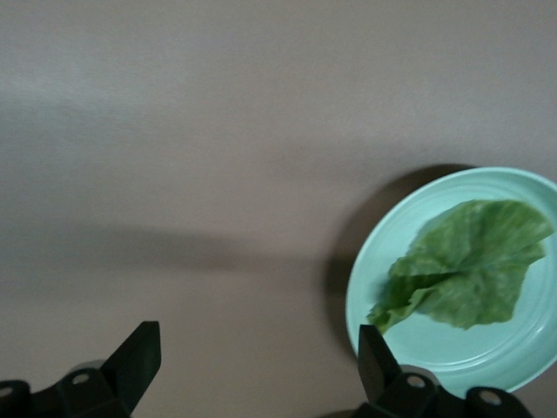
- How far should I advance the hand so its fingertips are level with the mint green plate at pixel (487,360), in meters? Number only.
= 0.125
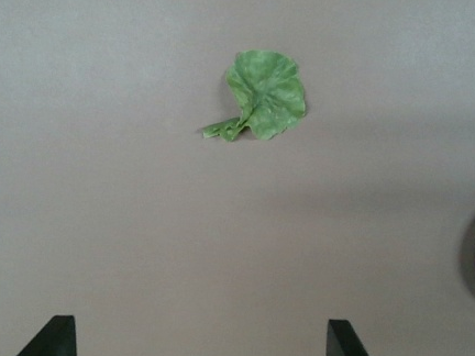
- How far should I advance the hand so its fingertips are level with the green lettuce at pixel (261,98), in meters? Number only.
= 0.396
